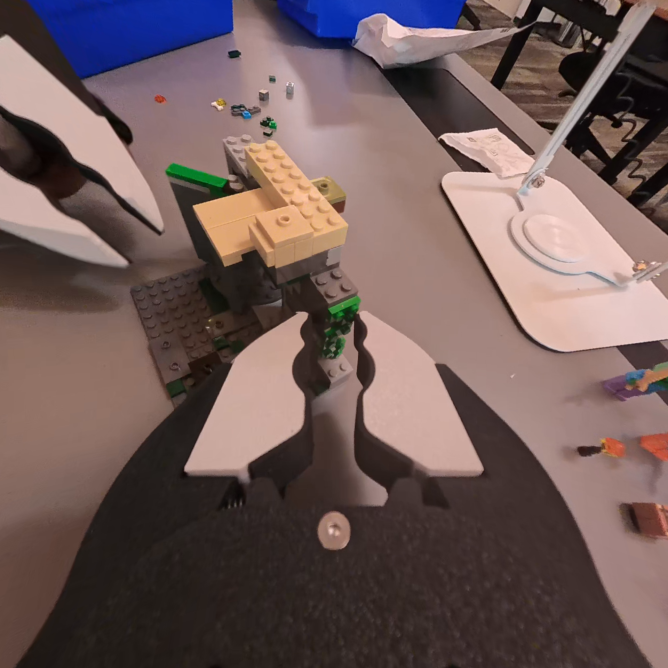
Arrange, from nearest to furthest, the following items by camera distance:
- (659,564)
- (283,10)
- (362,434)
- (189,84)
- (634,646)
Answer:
(634,646)
(362,434)
(659,564)
(189,84)
(283,10)

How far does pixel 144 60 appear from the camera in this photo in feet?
1.16

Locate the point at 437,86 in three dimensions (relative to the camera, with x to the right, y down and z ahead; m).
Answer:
(0.163, -0.389, 0.440)

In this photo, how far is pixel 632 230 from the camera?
31.7cm

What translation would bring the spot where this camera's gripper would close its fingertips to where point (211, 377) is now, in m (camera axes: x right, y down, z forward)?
(-0.039, 0.022, -0.055)

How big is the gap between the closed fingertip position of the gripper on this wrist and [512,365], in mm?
148

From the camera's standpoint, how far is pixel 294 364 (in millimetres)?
95

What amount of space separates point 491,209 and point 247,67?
0.38m

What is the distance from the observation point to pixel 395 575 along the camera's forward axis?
1.74 inches

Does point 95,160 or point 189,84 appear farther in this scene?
point 189,84

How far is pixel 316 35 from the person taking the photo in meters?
0.43

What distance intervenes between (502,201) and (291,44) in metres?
0.42

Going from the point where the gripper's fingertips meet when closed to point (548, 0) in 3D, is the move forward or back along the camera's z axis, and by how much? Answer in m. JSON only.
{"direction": "forward", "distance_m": 1.183}

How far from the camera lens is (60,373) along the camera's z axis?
16.1cm

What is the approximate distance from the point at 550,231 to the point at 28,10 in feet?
1.25

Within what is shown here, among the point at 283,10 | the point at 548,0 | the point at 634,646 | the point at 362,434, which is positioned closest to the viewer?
the point at 634,646

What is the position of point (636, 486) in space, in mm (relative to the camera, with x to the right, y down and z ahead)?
(189, 95, 175)

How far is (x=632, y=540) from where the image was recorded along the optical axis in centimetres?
15.9

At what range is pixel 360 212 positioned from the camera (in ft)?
0.88

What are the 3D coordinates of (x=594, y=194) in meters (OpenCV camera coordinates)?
(0.319, -0.171, 0.343)

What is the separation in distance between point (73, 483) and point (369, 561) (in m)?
0.17

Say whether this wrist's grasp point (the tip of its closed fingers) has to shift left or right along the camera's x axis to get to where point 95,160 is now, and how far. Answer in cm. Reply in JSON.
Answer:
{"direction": "left", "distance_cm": 11.7}

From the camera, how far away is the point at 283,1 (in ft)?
1.58

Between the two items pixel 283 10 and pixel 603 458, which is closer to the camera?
pixel 603 458

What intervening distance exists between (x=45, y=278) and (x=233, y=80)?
0.34m

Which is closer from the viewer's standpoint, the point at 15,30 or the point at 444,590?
the point at 444,590

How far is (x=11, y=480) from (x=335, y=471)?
157 millimetres
